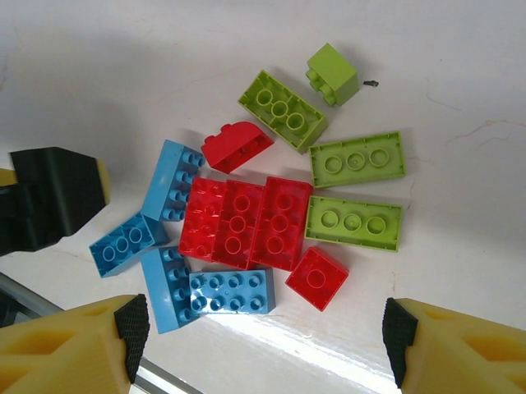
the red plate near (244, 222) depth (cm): 24.0
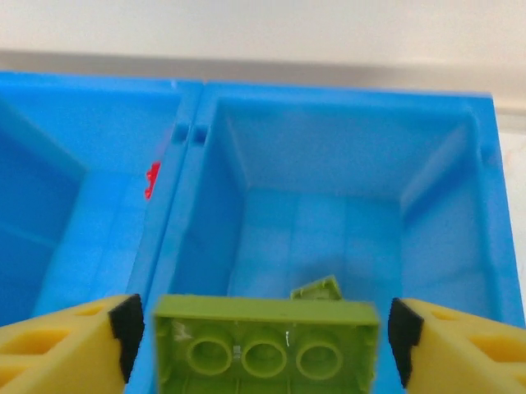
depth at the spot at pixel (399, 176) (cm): 22.2
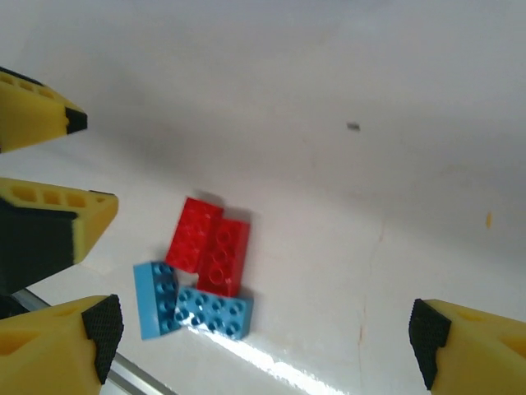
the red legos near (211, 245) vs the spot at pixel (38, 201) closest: spot at pixel (38, 201)
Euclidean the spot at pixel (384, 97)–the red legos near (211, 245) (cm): 19.2
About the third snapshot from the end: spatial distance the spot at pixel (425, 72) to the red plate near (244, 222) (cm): 17.0
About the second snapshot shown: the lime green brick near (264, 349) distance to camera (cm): 9.7
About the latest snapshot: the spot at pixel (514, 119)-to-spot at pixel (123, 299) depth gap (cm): 7.9
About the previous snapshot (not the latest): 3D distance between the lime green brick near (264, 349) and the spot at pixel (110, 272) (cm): 20.1
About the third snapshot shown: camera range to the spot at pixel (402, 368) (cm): 23.1
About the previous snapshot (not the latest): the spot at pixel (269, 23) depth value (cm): 26.5
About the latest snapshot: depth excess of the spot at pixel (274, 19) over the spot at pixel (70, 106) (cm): 8.1
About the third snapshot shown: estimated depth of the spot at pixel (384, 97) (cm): 27.1
